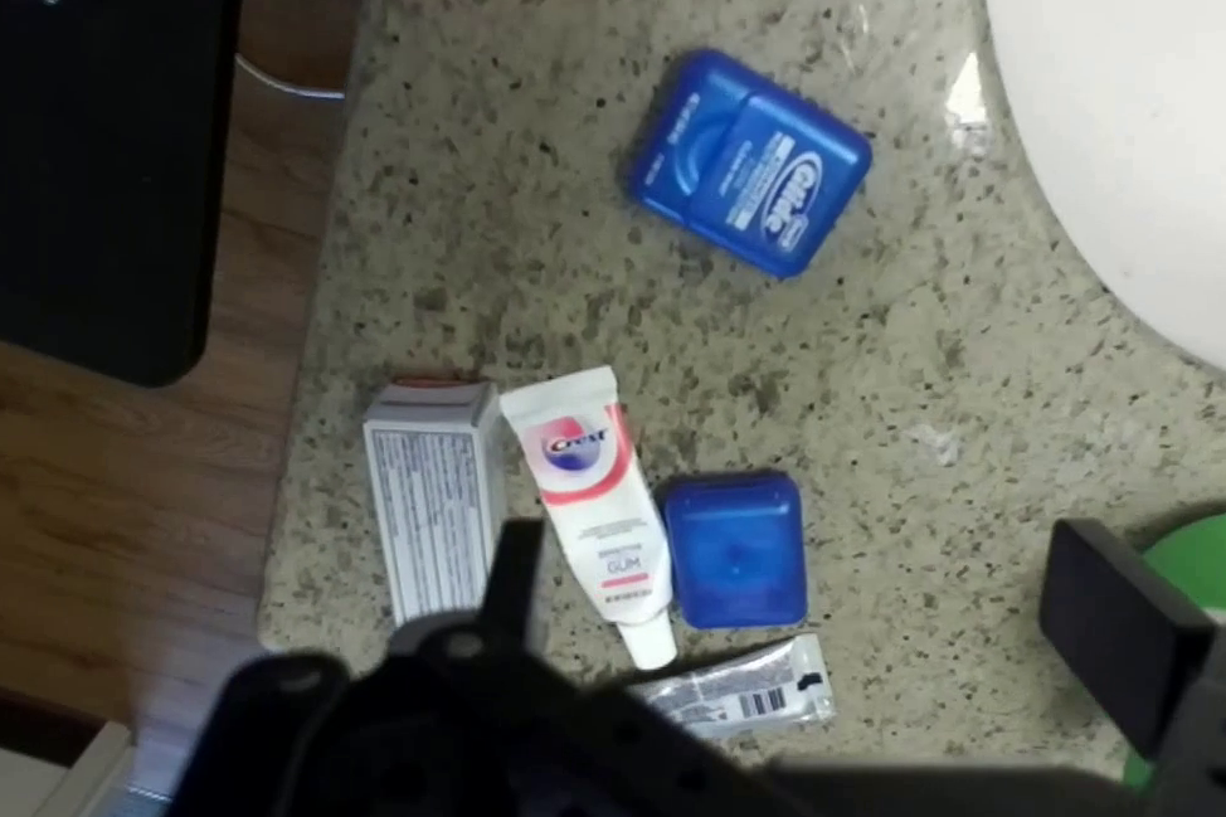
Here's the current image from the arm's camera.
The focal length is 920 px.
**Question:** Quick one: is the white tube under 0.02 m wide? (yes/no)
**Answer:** no

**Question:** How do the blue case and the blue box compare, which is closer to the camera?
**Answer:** the blue case

